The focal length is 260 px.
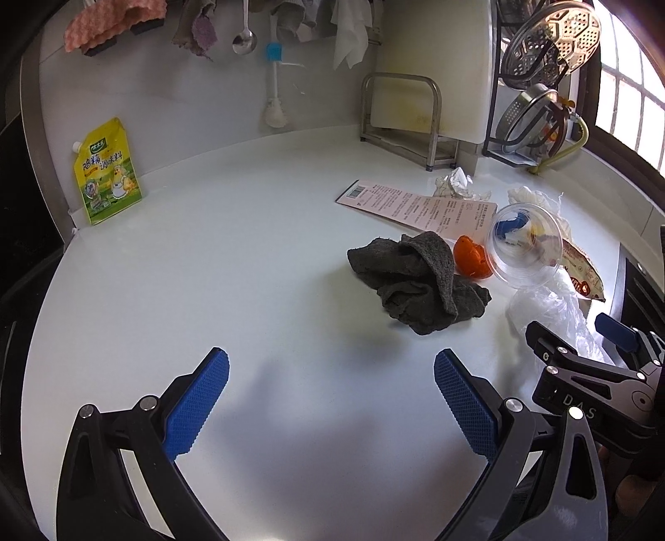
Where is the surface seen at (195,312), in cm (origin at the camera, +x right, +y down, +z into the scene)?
(-11.2, 2.7, 18.6)

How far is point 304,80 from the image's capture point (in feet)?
1.291

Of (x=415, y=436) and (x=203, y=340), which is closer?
(x=415, y=436)

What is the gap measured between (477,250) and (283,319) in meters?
0.170

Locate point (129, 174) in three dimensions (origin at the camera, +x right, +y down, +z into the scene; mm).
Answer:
(-368, -189, 323)

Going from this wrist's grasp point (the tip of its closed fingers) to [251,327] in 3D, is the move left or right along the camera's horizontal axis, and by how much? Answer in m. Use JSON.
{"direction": "left", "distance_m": 0.059}

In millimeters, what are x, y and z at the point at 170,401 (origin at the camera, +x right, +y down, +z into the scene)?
(-54, 41, 65)

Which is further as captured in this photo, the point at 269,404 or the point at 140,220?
the point at 140,220

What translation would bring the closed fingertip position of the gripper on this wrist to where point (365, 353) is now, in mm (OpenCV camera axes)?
(22, 14, 31)

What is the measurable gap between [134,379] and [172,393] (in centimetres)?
12.1

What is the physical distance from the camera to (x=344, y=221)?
27.5 cm

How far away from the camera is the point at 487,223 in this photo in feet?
0.697

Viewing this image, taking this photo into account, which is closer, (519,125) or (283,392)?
(283,392)

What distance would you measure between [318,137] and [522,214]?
42.6cm

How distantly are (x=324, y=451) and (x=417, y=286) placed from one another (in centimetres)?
11.0

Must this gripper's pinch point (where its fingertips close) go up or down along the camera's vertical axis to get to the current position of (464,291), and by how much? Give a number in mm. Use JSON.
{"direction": "up", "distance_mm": 25}

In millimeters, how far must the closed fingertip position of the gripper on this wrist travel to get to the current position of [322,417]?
45

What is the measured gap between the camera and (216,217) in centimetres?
29.1

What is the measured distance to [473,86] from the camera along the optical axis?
0.256 meters

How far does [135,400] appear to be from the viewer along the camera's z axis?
4.95 inches

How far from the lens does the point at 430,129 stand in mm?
356

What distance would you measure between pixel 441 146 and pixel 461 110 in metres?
0.113

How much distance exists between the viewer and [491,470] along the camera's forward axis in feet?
0.131

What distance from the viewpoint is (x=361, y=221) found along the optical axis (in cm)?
27.5

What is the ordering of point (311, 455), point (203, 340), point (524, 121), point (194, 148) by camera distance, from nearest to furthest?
1. point (311, 455)
2. point (203, 340)
3. point (524, 121)
4. point (194, 148)

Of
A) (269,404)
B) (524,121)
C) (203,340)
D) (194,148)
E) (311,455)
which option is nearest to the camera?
(311,455)

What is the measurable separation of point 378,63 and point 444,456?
25.22 inches
